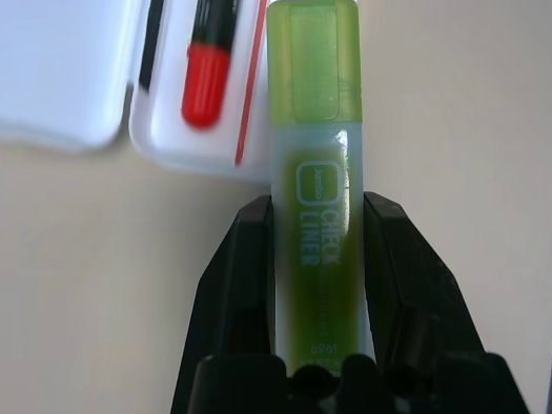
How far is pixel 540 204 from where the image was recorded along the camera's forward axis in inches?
6.53

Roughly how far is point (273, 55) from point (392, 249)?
60 millimetres

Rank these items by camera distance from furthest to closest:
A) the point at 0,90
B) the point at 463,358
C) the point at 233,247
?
the point at 0,90 > the point at 233,247 > the point at 463,358

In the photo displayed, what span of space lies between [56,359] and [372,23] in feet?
0.687

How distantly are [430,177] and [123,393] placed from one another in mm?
165

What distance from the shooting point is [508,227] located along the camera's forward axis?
168mm

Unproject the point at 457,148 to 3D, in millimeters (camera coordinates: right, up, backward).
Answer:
(77, 25, -172)

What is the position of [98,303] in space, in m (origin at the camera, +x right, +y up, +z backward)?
(-0.081, -0.044, -0.192)

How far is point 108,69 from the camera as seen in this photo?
17.9cm

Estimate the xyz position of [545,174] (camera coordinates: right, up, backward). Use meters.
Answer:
(0.110, 0.013, -0.166)

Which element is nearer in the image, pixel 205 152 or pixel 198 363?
pixel 198 363

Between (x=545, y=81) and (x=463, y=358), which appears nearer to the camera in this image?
(x=463, y=358)

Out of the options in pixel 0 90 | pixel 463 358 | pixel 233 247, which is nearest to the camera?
pixel 463 358

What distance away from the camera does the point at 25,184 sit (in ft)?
0.640

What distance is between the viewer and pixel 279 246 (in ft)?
0.370

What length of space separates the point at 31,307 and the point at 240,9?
0.168 meters

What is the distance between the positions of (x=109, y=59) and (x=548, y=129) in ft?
0.615

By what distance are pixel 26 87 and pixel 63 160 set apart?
4.1 centimetres

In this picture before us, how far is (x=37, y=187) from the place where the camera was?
0.195 metres

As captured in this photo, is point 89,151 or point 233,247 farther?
point 89,151

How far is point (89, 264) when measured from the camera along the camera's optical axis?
19.3 cm

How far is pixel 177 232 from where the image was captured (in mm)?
188

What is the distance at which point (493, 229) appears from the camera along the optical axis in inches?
6.63
